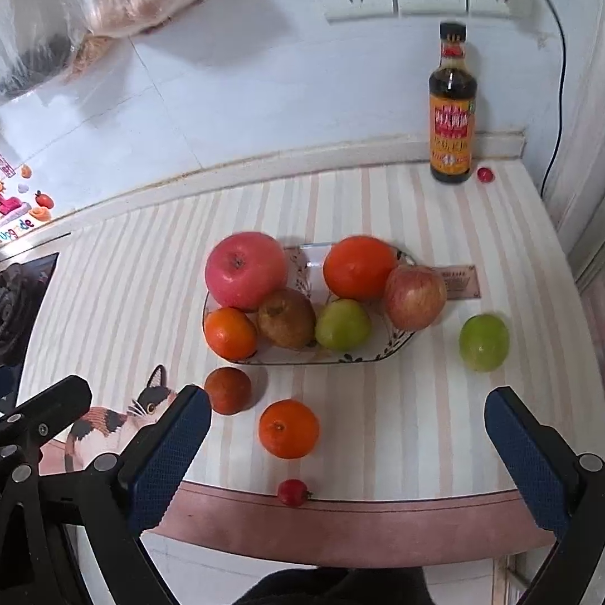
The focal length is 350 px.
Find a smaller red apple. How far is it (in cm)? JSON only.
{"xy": [414, 297], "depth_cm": 31.3}
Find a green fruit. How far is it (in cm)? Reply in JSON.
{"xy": [341, 324], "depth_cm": 35.0}
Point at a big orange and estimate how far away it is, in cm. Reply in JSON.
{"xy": [359, 267], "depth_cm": 35.6}
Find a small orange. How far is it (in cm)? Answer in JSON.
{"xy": [230, 333], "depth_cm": 35.0}
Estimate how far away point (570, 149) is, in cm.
37.7
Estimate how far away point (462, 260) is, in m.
0.427
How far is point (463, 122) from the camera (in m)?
0.389
